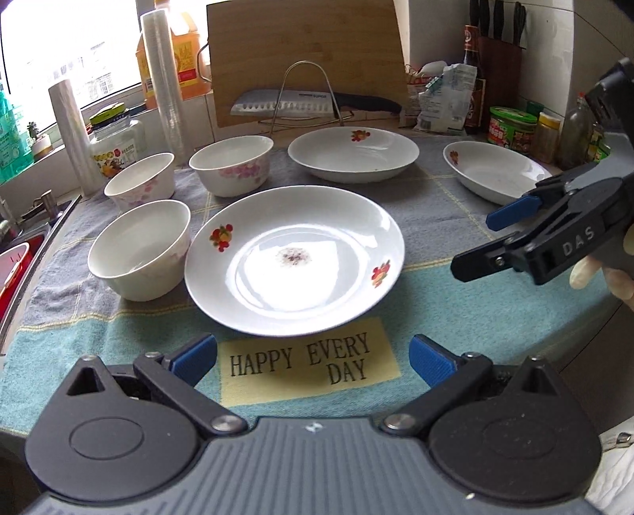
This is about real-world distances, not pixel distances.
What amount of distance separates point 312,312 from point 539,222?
163mm

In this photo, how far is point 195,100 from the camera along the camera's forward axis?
1.544ft

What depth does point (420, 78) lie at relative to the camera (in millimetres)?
493

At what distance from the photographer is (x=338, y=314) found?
0.662 ft

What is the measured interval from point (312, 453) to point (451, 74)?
0.616 m

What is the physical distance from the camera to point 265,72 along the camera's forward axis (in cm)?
41.5

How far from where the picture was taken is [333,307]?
0.705ft

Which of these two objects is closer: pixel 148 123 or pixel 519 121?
pixel 519 121

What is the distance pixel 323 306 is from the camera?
218mm

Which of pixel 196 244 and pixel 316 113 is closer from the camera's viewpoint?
pixel 196 244

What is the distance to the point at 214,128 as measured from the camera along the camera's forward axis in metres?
0.520

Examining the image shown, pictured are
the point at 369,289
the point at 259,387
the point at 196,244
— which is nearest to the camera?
the point at 259,387

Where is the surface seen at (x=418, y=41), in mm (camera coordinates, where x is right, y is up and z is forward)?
(222, 482, 470)

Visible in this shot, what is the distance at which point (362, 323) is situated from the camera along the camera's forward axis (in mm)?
211

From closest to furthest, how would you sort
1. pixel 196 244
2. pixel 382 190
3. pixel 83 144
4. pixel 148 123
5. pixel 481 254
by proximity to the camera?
pixel 481 254, pixel 196 244, pixel 382 190, pixel 83 144, pixel 148 123

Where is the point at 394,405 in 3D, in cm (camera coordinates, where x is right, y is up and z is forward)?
(4.9, -8.6, 16.4)

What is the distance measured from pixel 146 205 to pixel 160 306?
4.20 inches

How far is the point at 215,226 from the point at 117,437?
240mm

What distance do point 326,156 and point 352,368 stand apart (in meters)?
0.324

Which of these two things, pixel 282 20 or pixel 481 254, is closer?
pixel 481 254

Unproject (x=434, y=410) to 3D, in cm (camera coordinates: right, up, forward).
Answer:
(3.0, -3.6, 6.4)

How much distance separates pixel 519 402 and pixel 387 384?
0.125 meters

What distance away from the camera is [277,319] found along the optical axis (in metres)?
0.207
